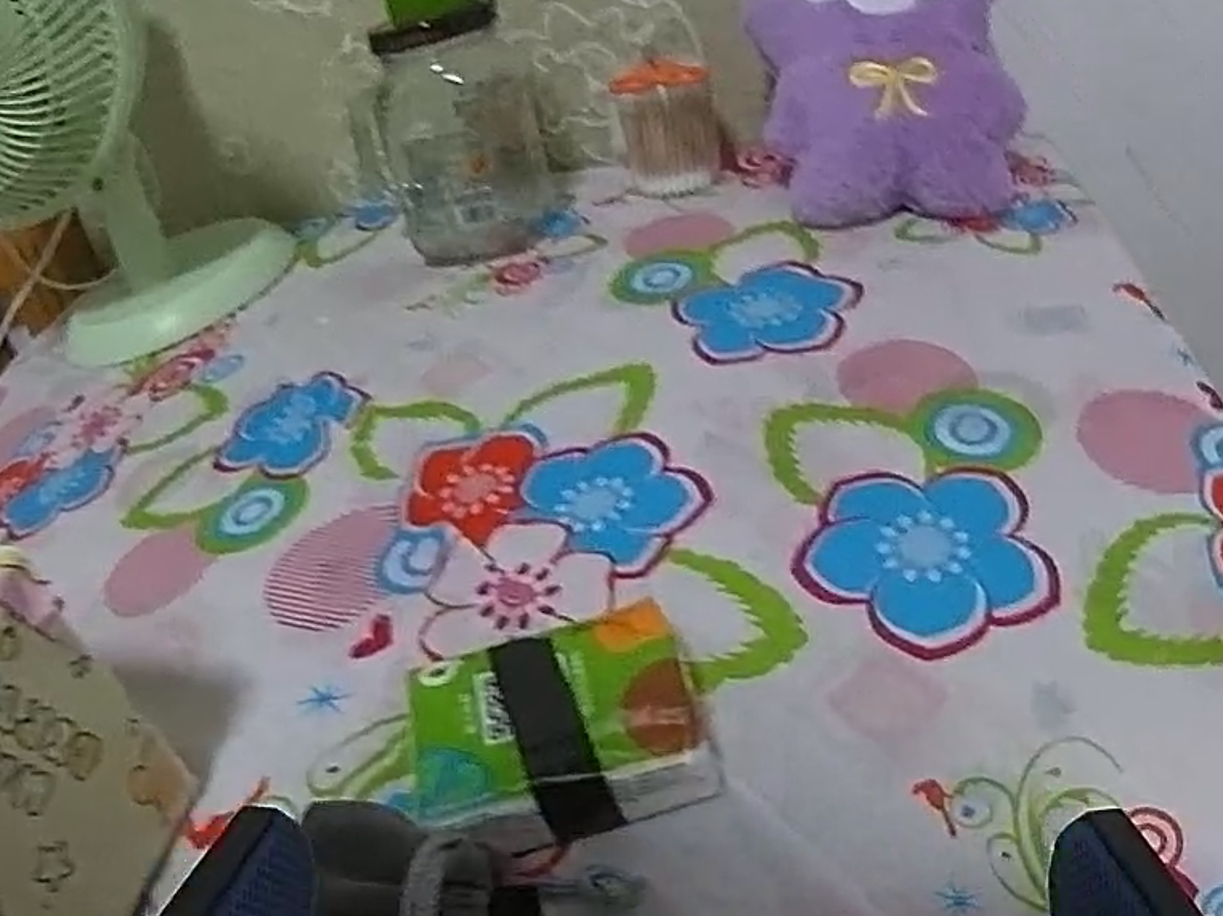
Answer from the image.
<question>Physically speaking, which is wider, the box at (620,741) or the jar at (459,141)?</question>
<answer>The jar.</answer>
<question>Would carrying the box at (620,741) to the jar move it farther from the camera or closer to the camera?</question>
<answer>Farther.</answer>
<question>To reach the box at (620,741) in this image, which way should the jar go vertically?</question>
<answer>Down.</answer>
